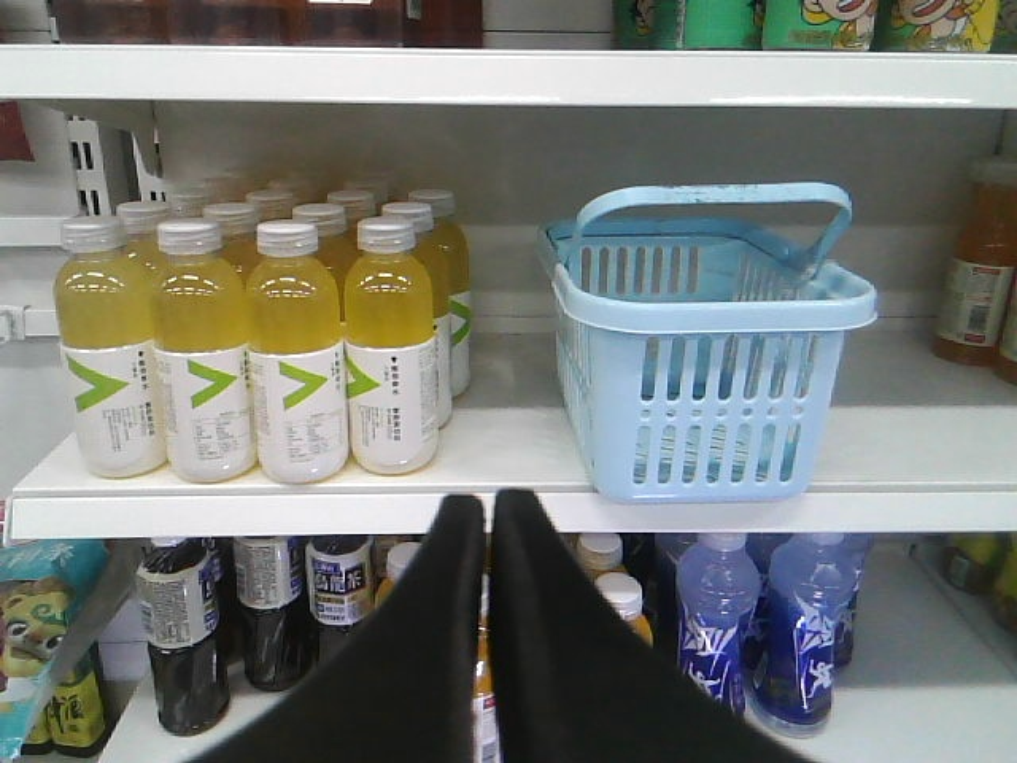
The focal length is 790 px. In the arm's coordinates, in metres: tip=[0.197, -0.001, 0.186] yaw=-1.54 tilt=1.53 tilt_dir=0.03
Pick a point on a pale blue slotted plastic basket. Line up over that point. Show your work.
Pale blue slotted plastic basket: pixel (704, 325)
Where the gripper would land: (485, 663)
Offset right in the image ≈ 0.136 m
Offset up in the image ≈ 0.336 m
Image right, in the arm's axes = (cos(yaw), sin(yaw)) = (cos(-1.54), sin(-1.54)) = (0.031, -1.000)
Image up, in the arm's axes = (-sin(yaw), cos(yaw)) = (1.000, 0.031)
Move = offset right × image right + offset up × image up = 0.136 × (0.031, -1.000) + 0.336 × (1.000, 0.031) = (0.340, -0.126) m
New position = tip + move = (0.197, -0.001) + (0.340, -0.126) = (0.537, -0.127) m
Distance to move = √(0.340² + (-0.126)²) = 0.363 m
Lined up before the move (within 0.02 m)? 0.363 ≥ 0.02, so no
